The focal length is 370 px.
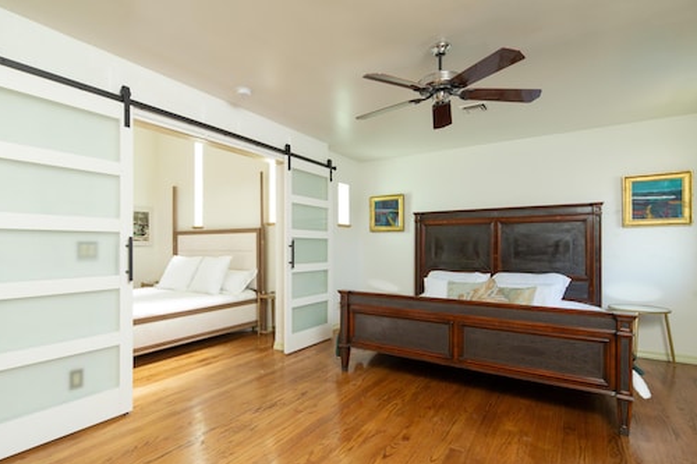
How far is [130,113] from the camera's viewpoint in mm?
2564

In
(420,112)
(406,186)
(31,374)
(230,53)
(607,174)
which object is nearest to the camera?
(31,374)

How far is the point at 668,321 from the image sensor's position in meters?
4.04

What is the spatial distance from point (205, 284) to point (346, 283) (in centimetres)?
202

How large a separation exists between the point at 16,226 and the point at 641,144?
5.57 m

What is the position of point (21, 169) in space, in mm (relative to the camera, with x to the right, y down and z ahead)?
(-1891, -359, 2013)

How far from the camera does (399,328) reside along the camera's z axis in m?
3.36

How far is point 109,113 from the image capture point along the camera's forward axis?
2.44 m

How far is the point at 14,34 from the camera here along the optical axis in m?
2.05

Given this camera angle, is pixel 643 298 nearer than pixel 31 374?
No

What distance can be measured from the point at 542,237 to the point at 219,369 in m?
3.84

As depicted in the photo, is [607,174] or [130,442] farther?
[607,174]

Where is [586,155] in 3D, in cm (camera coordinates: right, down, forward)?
(268, -85, 453)

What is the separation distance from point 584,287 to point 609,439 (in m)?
2.25

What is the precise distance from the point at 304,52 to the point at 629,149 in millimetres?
3765

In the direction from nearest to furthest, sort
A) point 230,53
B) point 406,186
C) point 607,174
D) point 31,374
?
1. point 31,374
2. point 230,53
3. point 607,174
4. point 406,186

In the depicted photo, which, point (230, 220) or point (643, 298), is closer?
point (643, 298)

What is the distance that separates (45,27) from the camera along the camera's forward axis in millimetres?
2185

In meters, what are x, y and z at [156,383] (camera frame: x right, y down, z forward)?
(-1.68, 1.33, 3.03)

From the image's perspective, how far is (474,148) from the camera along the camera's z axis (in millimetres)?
5134

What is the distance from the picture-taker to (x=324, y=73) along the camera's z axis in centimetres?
291

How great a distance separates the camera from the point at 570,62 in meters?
2.88

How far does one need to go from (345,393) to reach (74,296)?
6.78 ft
